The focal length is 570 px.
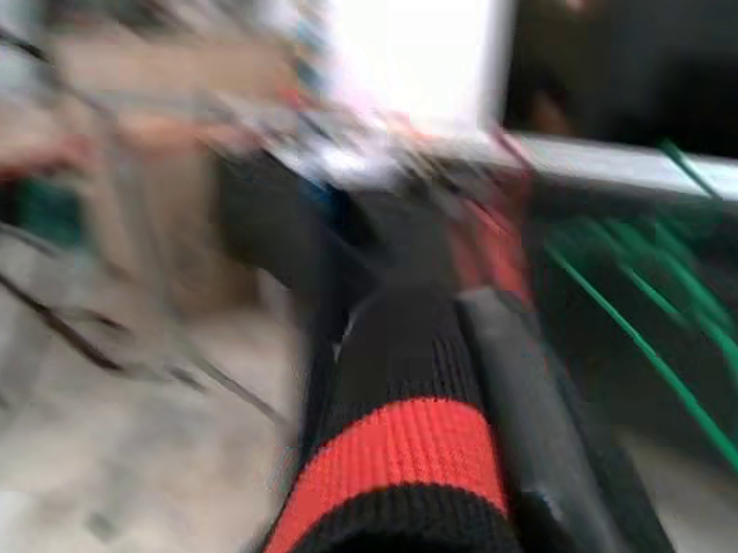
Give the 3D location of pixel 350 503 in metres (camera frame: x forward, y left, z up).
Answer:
(0.068, 0.002, -0.027)

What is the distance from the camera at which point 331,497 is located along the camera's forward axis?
0.233 ft

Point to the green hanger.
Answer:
[667, 319]

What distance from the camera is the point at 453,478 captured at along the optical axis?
0.231ft

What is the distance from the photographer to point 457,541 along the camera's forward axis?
6.2cm

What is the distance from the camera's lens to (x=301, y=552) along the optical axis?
0.064 meters

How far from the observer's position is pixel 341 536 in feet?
0.208

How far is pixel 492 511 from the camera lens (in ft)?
0.223

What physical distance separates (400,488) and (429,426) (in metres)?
0.012

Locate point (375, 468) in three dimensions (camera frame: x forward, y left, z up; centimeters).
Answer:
(7.3, -0.1, -2.5)

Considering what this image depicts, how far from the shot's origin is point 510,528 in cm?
6.9

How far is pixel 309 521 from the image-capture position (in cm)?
6.9

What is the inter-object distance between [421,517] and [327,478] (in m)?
0.016
